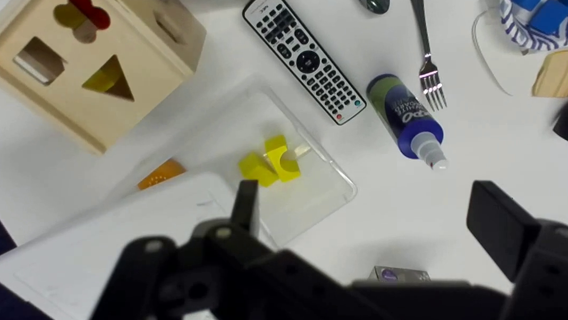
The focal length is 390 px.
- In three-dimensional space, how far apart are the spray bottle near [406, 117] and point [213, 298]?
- 36.4 centimeters
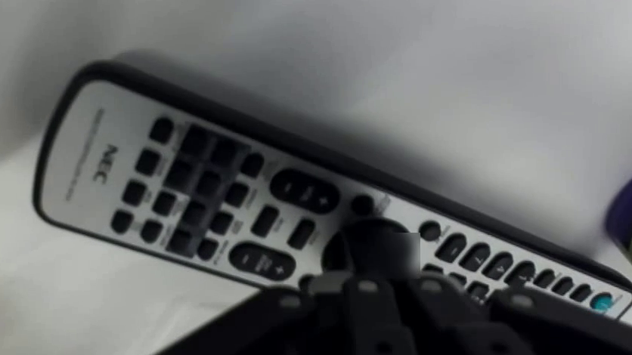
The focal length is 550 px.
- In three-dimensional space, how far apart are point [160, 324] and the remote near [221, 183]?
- 8.8 centimeters
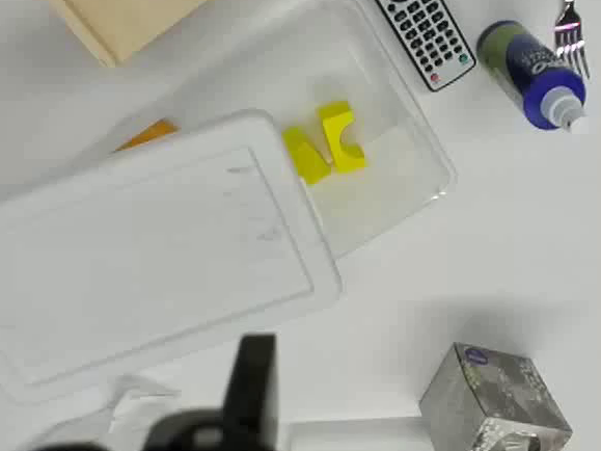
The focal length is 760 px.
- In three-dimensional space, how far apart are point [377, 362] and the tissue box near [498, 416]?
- 17.4 centimeters
